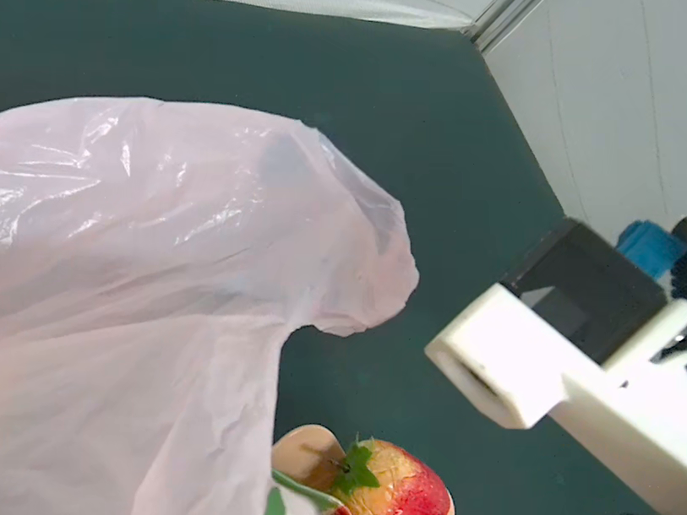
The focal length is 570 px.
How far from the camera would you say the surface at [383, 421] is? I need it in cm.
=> 45.7 centimetres
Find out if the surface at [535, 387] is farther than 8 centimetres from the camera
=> Yes
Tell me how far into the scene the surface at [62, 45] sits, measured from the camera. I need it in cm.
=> 44.1 centimetres
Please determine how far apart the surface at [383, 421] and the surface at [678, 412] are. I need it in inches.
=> 12.3 inches
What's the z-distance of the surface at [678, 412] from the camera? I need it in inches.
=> 6.4 inches
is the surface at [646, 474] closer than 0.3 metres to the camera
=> Yes
